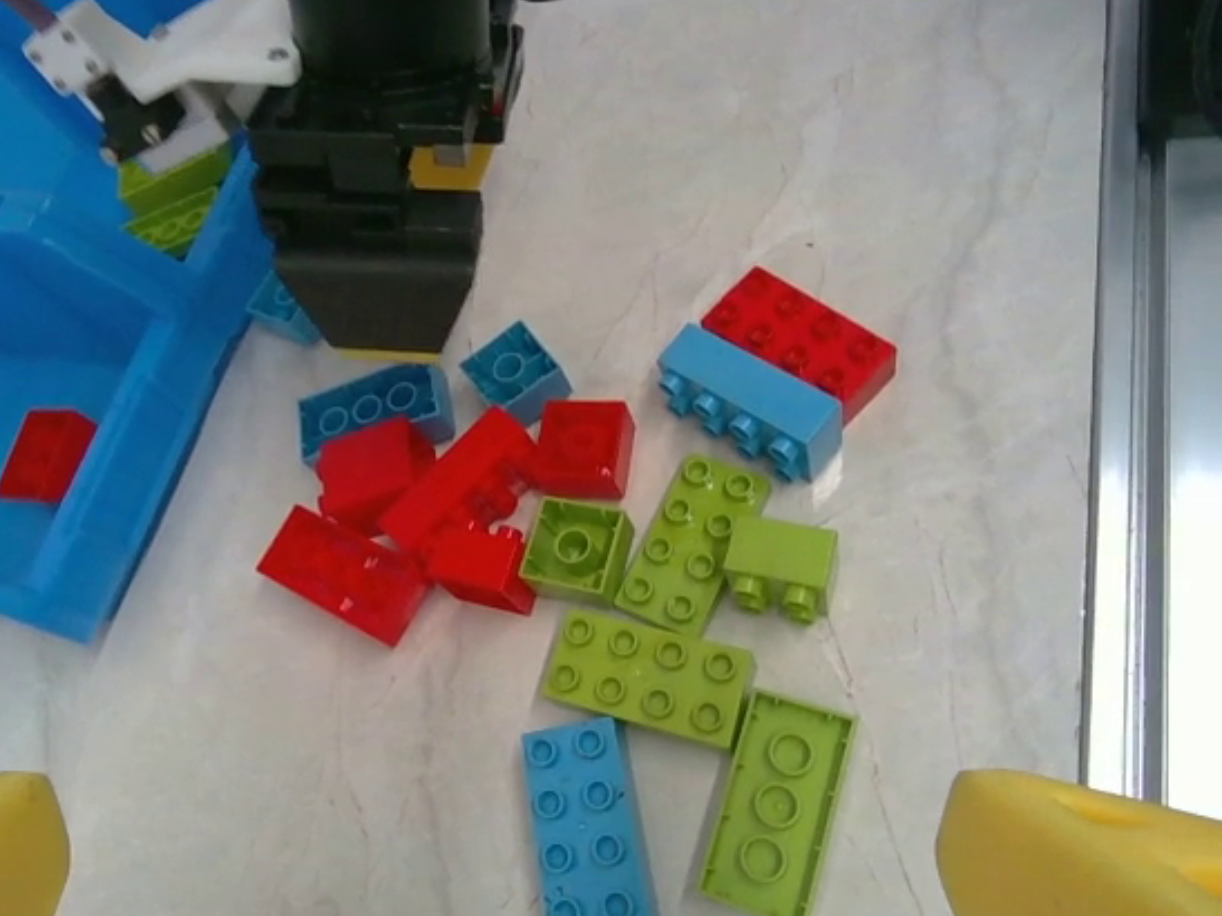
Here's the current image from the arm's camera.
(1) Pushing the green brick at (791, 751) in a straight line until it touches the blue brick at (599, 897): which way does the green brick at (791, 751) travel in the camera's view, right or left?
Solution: left
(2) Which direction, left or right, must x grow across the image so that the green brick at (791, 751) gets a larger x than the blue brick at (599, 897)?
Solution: right
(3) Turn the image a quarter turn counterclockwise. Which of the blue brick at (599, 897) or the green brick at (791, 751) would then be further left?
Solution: the green brick
